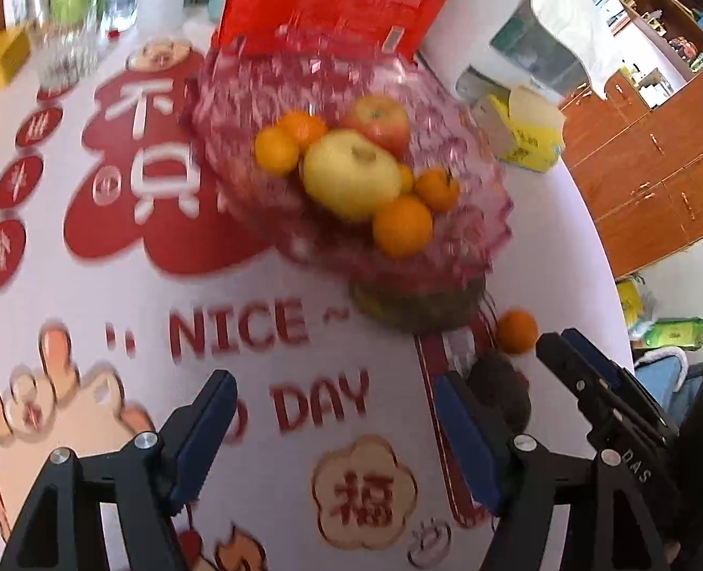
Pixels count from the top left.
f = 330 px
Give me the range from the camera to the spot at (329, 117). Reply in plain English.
In this image, the depth of the spot at (329, 117) is roughly 294 millimeters.

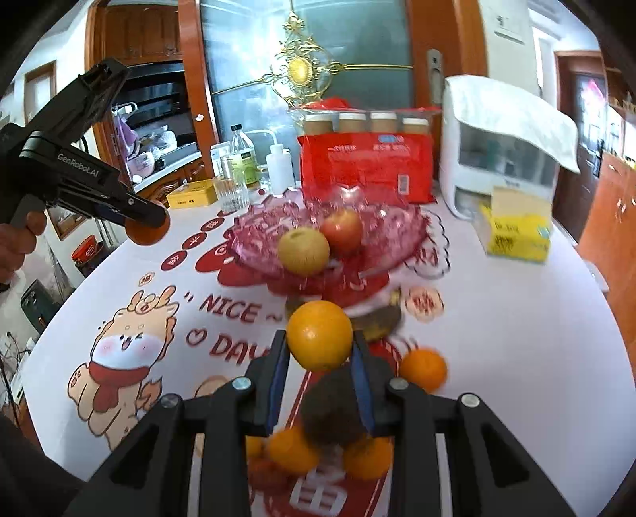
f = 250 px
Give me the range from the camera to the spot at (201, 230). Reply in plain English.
In this image, the depth of the spot at (201, 230) is roughly 491 millimeters.

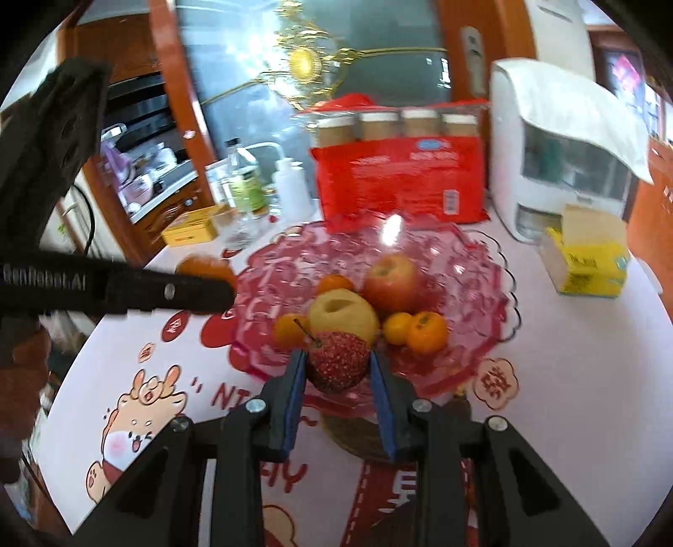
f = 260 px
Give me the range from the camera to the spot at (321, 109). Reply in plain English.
In this image, the depth of the spot at (321, 109) is roughly 327 millimeters.

